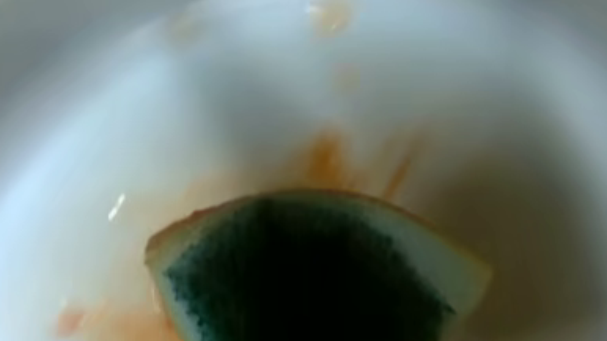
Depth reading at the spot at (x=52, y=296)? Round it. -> 0.09 m from the camera.
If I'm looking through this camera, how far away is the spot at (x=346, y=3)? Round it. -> About 0.09 m.
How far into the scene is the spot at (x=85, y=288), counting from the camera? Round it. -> Around 0.09 m.
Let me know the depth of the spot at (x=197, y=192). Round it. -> The depth is 0.09 m.
